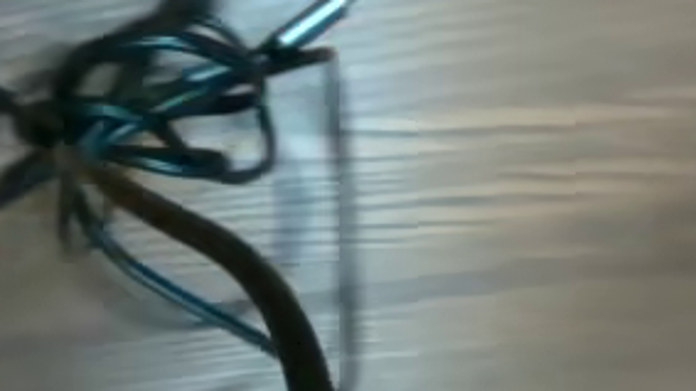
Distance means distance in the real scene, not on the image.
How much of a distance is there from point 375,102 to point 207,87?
0.071 meters

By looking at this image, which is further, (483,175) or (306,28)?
(483,175)

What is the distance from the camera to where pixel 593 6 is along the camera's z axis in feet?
1.198

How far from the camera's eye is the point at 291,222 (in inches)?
13.55

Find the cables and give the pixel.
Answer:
(143, 111)

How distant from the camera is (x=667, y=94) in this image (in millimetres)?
378

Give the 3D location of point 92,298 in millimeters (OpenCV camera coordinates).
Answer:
(-106, 43, 329)

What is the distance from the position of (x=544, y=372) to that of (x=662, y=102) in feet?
0.456

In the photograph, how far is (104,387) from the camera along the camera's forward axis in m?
0.333

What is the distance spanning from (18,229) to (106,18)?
0.092m

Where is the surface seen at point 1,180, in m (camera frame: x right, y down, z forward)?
(-0.138, -0.006, 0.317)

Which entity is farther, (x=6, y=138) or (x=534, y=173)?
(x=534, y=173)

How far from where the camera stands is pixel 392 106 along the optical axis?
0.349 m

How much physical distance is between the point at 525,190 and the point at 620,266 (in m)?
0.063

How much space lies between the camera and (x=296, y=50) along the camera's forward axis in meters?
0.338

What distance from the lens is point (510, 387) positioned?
37.5cm

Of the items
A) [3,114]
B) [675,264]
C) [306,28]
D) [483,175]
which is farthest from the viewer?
[675,264]

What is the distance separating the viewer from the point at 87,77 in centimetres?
32.0
